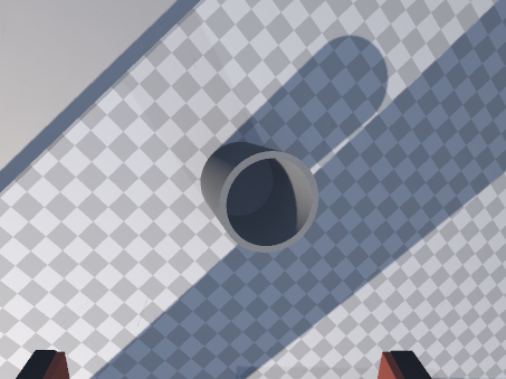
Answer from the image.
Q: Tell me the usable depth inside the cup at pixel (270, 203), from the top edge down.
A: Approximately 6 centimetres
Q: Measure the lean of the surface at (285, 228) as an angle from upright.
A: Approximately 1°
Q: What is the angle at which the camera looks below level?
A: Approximately 70°
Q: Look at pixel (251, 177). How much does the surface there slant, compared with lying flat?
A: Approximately 0°
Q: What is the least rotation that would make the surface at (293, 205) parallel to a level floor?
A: Approximately 89°
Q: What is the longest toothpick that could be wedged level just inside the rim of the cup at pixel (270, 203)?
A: Approximately 4 centimetres
